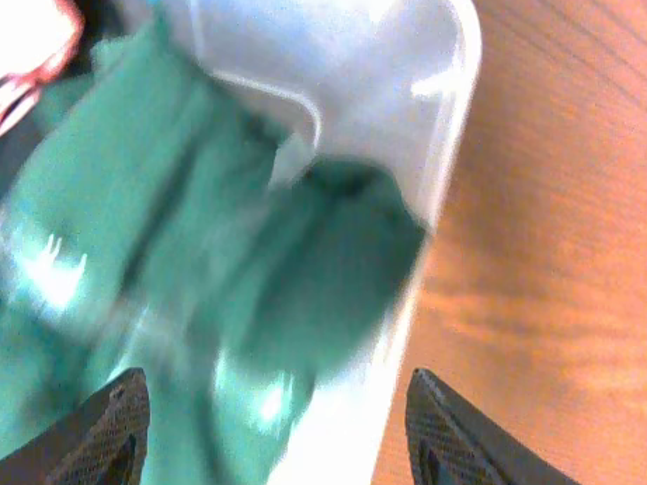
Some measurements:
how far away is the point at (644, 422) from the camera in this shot 37.1 cm
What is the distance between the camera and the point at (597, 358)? 35.4 cm
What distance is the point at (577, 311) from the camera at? 34.6 cm
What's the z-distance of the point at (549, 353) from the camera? 34.3 cm
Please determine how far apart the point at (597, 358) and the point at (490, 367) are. 8.6 cm
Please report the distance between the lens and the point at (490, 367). 33.2 cm
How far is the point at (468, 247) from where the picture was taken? 31.9 cm
